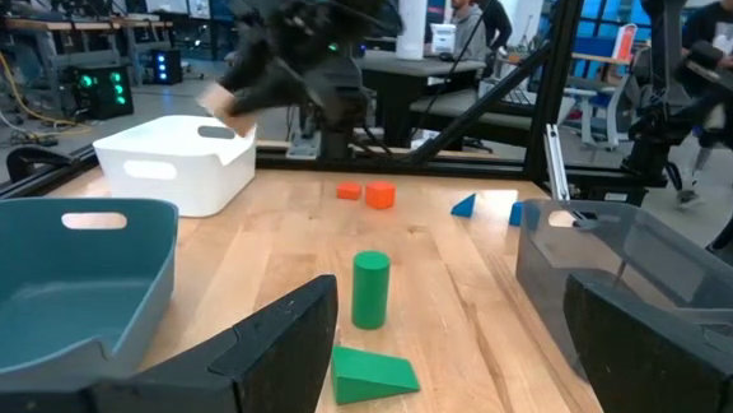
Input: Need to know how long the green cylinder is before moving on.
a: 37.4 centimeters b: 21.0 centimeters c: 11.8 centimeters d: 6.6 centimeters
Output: d: 6.6 centimeters
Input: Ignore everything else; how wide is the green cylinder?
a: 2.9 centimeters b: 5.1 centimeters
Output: a: 2.9 centimeters
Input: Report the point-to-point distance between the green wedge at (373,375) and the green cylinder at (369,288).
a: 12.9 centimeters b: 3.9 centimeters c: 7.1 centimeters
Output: c: 7.1 centimeters
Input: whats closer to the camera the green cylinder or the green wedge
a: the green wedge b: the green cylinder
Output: a: the green wedge
